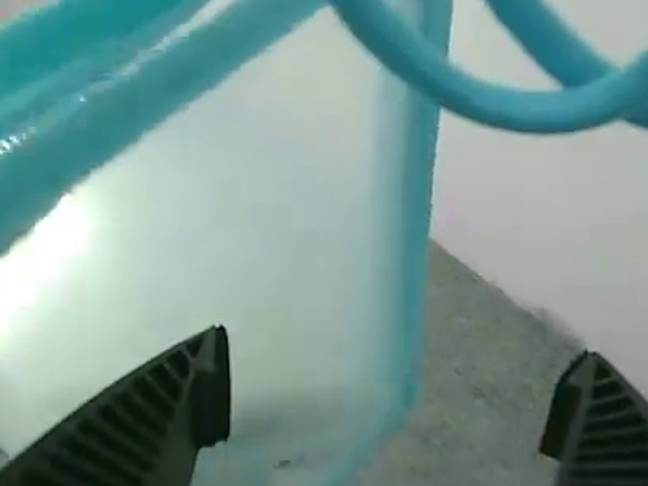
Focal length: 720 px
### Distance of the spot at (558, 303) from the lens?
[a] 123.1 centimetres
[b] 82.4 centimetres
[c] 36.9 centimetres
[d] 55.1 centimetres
[d]

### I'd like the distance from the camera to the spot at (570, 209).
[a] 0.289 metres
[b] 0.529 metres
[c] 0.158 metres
[b]

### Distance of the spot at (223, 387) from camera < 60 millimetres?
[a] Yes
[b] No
[b]

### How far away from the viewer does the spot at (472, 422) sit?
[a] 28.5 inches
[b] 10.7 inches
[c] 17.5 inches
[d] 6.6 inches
[c]

